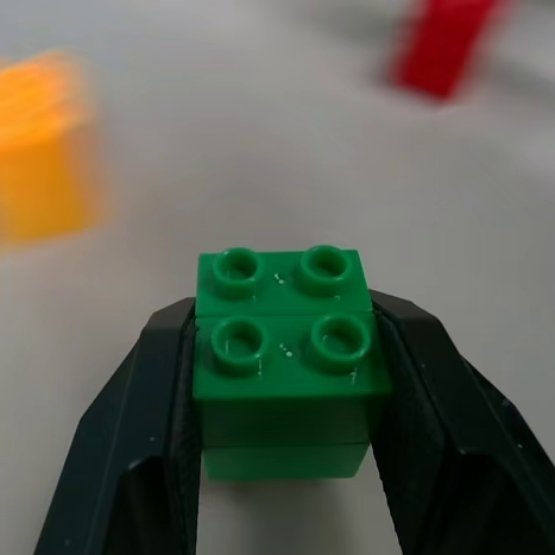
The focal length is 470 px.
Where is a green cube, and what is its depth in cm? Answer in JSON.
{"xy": [285, 364], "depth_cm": 7.6}
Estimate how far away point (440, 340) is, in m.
0.072
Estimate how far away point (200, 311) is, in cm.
8.5
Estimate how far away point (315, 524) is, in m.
0.086
